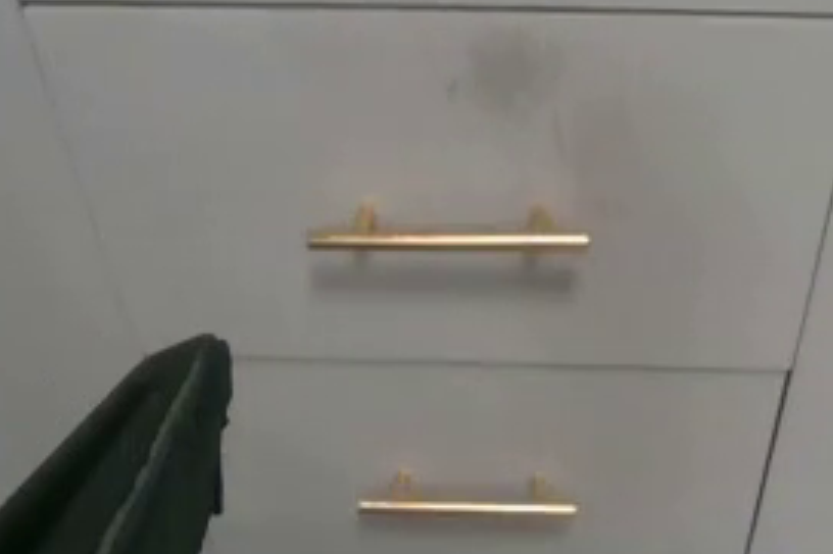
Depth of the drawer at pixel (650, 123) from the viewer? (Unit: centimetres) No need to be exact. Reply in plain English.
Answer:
Seen from the camera, the drawer at pixel (650, 123) lies at a depth of 49 centimetres.
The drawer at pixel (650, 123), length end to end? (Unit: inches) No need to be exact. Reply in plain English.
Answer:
From one end to the other, the drawer at pixel (650, 123) is roughly 15 inches.
